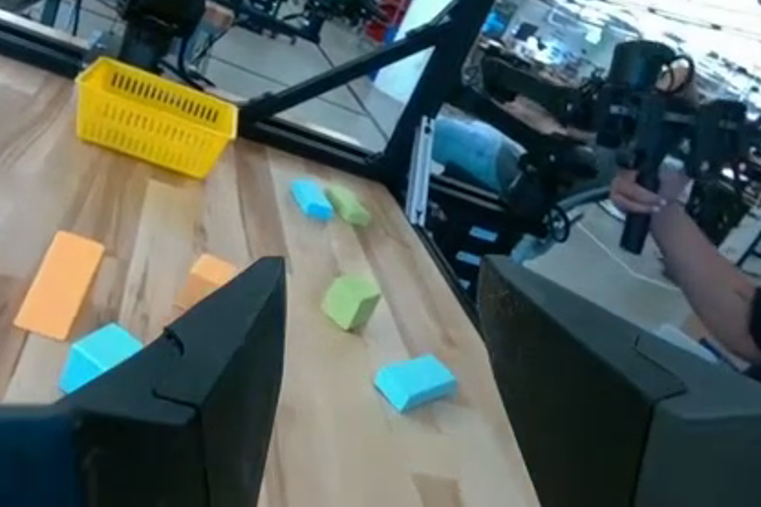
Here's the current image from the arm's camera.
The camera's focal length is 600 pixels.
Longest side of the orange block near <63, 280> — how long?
Around 2.3in.
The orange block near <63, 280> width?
Around 1.2in.
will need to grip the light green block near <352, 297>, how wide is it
Around 1.7in.
